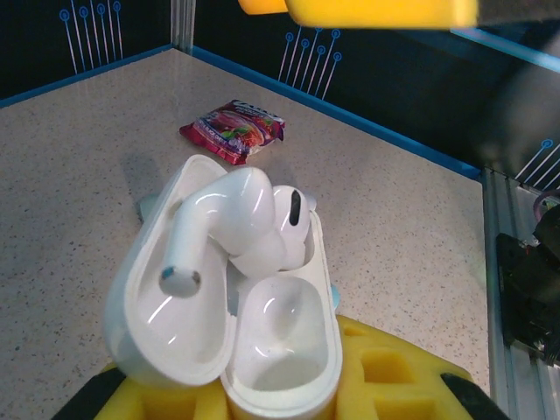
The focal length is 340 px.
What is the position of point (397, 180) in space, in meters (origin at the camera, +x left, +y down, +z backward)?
(-0.200, -0.049, -0.577)

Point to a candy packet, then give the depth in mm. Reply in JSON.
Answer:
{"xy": [232, 130], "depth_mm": 492}

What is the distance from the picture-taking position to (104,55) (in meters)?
0.644

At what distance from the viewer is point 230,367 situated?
0.192 feet

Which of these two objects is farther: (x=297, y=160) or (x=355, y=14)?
(x=297, y=160)

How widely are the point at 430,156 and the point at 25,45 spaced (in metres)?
0.728

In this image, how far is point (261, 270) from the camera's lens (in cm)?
7.1

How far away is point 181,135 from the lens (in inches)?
20.81

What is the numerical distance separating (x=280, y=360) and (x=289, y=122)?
59.9 cm

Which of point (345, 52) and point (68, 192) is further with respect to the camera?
point (345, 52)

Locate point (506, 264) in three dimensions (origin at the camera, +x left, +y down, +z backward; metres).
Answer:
(-0.317, 0.077, -0.473)

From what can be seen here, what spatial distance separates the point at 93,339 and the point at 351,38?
0.652 meters

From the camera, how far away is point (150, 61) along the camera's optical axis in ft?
2.241

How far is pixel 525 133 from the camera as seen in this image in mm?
623

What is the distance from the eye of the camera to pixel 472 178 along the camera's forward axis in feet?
2.230

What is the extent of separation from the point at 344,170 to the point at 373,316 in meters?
0.263

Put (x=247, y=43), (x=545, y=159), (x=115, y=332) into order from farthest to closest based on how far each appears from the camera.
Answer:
(x=247, y=43) → (x=545, y=159) → (x=115, y=332)

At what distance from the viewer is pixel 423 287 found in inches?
16.51

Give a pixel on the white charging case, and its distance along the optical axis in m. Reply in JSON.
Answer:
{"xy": [285, 349], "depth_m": 0.065}
